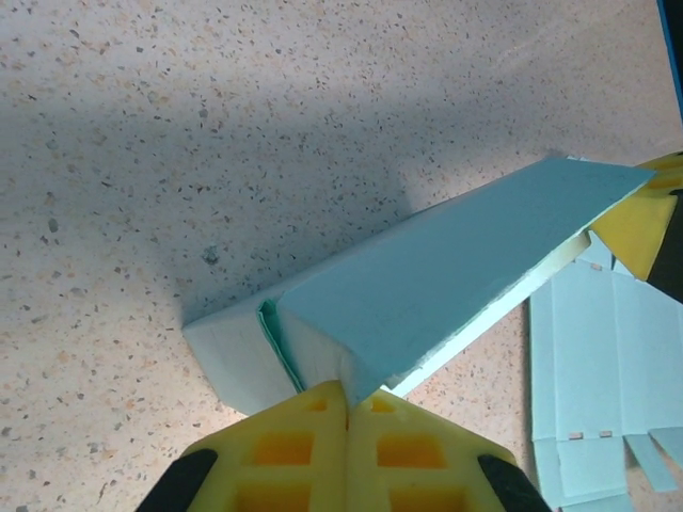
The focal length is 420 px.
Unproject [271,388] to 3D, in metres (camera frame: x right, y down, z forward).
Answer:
(-0.022, 0.041, 0.129)

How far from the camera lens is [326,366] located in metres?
0.10

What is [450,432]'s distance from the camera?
0.227 ft

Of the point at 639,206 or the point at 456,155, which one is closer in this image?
the point at 639,206

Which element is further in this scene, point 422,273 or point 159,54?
point 159,54

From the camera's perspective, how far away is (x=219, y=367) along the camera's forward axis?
164 millimetres

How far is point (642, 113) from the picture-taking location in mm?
496

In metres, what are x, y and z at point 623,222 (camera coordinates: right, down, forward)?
(0.107, -0.012, 0.156)

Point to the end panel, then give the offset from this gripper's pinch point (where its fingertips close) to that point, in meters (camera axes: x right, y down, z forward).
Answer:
[272,341], offset (-0.020, -0.011, 0.021)

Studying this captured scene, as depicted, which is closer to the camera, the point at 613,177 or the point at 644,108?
the point at 613,177

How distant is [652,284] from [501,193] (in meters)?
0.07

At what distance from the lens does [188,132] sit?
0.20 metres

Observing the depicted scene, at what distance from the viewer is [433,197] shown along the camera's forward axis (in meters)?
0.28

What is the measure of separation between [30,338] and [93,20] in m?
0.14

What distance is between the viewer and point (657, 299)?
1.439 feet

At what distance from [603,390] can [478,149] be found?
0.771 feet

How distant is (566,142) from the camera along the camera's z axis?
38.8 cm

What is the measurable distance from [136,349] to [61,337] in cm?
2.8
